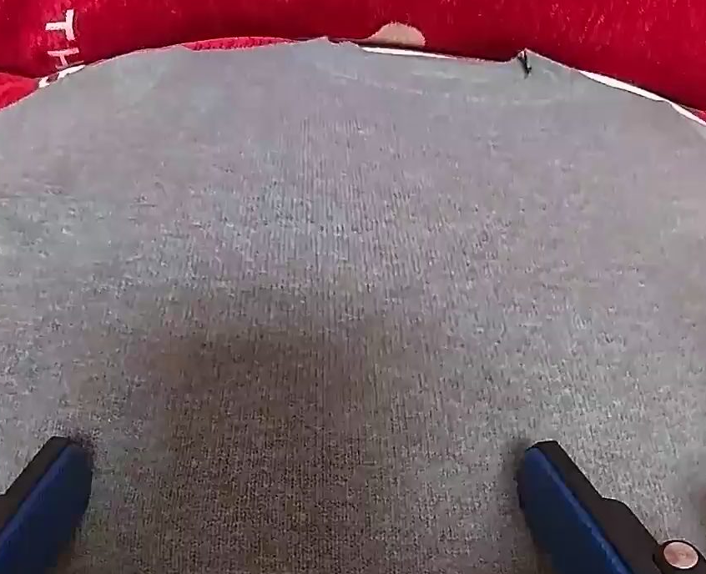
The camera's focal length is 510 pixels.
Seen from the camera, which is farther off, pixel x=93, y=94 or pixel x=676, y=281? Format: JSON
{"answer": "pixel x=93, y=94"}
How far from the camera would you say pixel x=98, y=342 is? I need it in inches. Format: JSON
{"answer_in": 4.7}
Which one is more in the foreground, pixel x=152, y=141 or pixel x=279, y=489? Format: JSON
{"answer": "pixel x=279, y=489"}
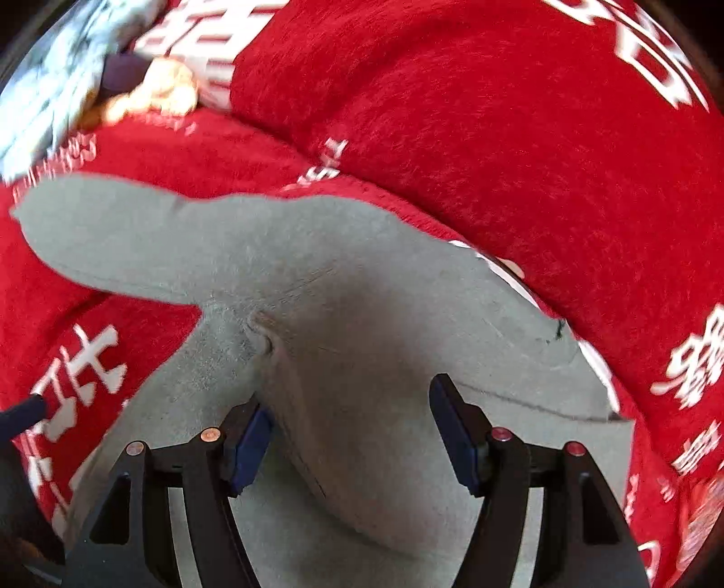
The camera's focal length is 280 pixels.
Seen from the camera, which is farther off, pixel x=474, y=229 or pixel x=302, y=545? Format: JSON
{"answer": "pixel x=474, y=229"}
How far from the camera would you say pixel x=379, y=261 is? I need it in inches. Format: JSON
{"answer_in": 8.7}
Which one is more in the foreground, pixel x=357, y=262 or pixel x=206, y=117? Format: JSON
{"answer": "pixel x=357, y=262"}
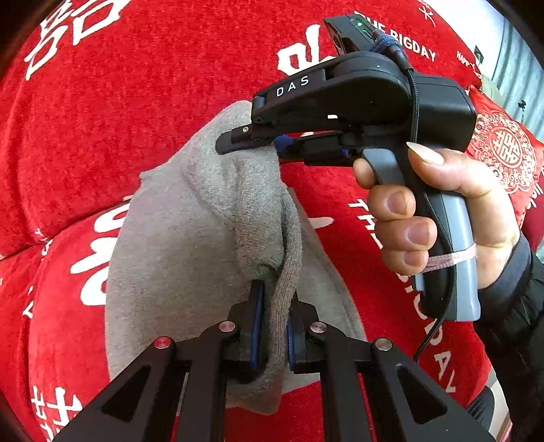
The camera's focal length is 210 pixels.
Seen from the camera, which is farther off, pixel x=325, y=194 or pixel x=437, y=275? Format: JSON
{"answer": "pixel x=325, y=194"}
How far from the camera would you say pixel x=221, y=179 is? I need it in inches. Format: JSON
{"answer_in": 6.1}
Which one is more in the foreground, pixel x=322, y=334 or pixel x=229, y=162? Format: JSON
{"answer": "pixel x=322, y=334"}
